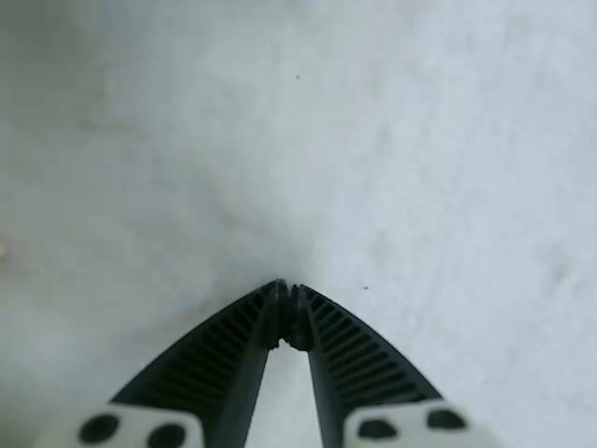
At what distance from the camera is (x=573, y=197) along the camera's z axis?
0.465 feet

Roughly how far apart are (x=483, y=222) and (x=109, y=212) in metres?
0.12

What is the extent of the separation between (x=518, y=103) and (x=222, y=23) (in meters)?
0.09

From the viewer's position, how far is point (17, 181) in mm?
113

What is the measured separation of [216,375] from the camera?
0.09 metres

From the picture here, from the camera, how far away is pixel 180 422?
7.6cm

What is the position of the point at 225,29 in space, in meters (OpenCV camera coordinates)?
(-0.022, -0.053, 0.116)

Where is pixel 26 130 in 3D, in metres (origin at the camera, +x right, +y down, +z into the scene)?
(-0.074, -0.025, 0.112)

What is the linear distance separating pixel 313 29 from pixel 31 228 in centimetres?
9.6

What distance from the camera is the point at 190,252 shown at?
125mm

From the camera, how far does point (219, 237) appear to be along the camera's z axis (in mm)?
126

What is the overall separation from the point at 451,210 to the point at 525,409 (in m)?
0.08

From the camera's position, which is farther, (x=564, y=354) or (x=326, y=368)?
(x=564, y=354)

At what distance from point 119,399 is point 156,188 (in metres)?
0.06

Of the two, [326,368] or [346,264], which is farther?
[346,264]

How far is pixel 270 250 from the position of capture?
129 mm

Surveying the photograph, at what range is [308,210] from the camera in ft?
0.42

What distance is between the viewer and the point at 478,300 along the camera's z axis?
0.15 meters

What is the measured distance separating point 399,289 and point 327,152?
0.05 m

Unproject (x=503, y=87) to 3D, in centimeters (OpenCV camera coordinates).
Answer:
(6.1, -4.2, 13.1)
